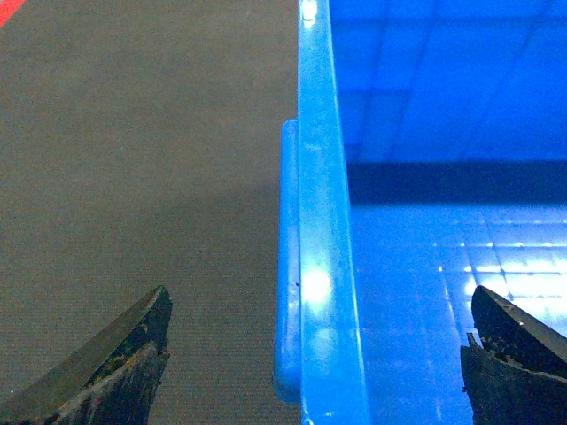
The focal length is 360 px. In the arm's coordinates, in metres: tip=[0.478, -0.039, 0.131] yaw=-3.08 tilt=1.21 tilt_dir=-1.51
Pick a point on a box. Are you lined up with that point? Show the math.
Box: pixel (426, 266)
Where the gripper would land if lowered vertically: (323, 301)
Gap right in the image ≈ 0.092 m
Gap up in the image ≈ 0.100 m
Image right, in the arm's axes = (cos(yaw), sin(yaw)) = (cos(-3.08), sin(-3.08)) = (-0.998, -0.062)
Image up, in the arm's axes = (-sin(yaw), cos(yaw)) = (0.062, -0.998)
Move = gap right × image right + gap up × image up = 0.092 × (-0.998, -0.062) + 0.100 × (0.062, -0.998) = (-0.086, -0.106) m
Goal = tip + move = (0.478, -0.039) + (-0.086, -0.106) = (0.392, -0.145) m
Length of the move = √((-0.086)² + (-0.106)²) = 0.136 m
Lined up (within 0.02 m)? 0.136 ≥ 0.02, so no
